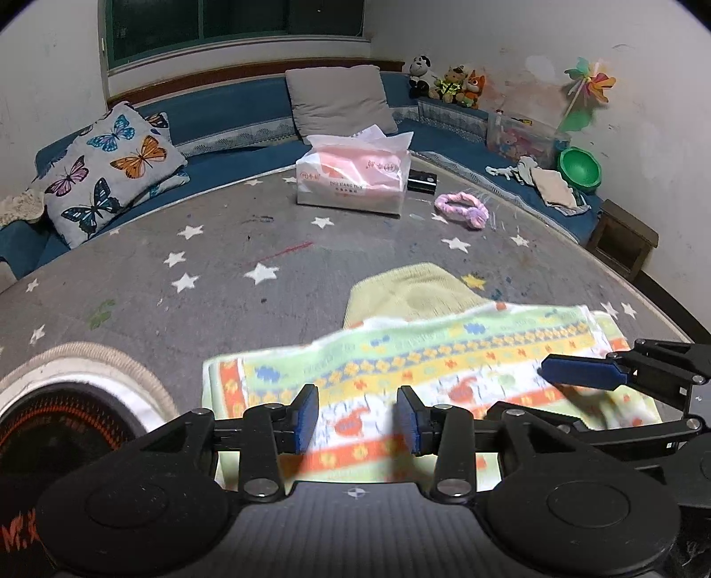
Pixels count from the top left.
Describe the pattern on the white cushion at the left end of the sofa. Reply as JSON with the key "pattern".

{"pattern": "butterflies in colours such as blue, orange and purple"}

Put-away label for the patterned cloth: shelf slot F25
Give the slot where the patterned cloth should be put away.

Shelf slot F25

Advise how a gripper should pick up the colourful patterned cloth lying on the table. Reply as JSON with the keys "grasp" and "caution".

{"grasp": "pinch a raised fold or edge of the fabric between the fingers", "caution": "lift slowly so it doesn't drag other things along"}

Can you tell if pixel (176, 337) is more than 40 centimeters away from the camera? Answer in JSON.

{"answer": false}

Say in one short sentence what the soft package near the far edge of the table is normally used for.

It normally holds paper tissues for wiping hands, faces or surfaces.

